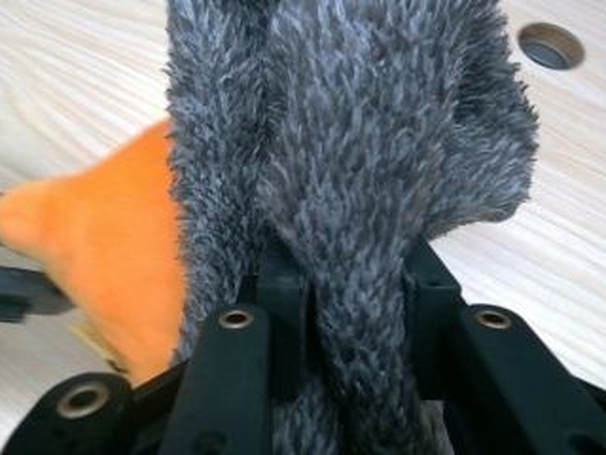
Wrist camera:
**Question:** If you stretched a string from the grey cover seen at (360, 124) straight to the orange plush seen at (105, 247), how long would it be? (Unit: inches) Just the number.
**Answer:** 3.0

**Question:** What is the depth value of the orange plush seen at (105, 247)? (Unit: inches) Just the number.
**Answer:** 4.3

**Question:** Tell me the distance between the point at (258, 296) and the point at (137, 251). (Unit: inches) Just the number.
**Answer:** 1.6

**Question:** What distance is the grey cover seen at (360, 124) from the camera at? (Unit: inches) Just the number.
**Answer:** 2.8

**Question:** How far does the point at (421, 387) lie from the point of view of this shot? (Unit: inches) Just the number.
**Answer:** 3.0

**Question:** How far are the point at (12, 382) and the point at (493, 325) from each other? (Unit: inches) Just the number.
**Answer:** 8.1

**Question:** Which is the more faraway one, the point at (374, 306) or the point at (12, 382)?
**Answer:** point at (12, 382)

